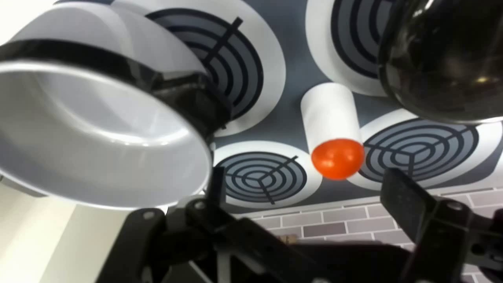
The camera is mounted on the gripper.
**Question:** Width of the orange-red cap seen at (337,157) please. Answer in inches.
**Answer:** My estimate is 1.1 inches.

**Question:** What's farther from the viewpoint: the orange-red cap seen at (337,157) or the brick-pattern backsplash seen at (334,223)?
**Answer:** Probably the brick-pattern backsplash.

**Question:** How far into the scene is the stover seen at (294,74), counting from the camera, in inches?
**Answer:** About 7.1 inches from the camera.

